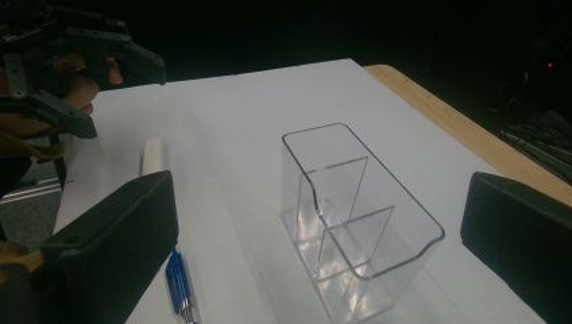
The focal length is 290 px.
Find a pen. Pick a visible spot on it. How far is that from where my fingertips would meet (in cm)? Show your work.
Where the fingertips would meet: at (309, 179), depth ~ 11.2 cm
Pen: at (176, 272), depth ~ 24.9 cm
Forward = object depth - fingertip depth = 24.9 - 11.2 = 13.7 cm
Right of the fingertips ~ -10.2 cm
Down from the fingertips ~ 8.7 cm
Distance = sqrt(forward**2 + right**2 + down**2) = sqrt(13.7**2 + (-10.2)**2 + 8.7**2) = 19.2 cm
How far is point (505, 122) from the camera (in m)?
1.592
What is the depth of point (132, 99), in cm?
46.2
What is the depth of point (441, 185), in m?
0.353
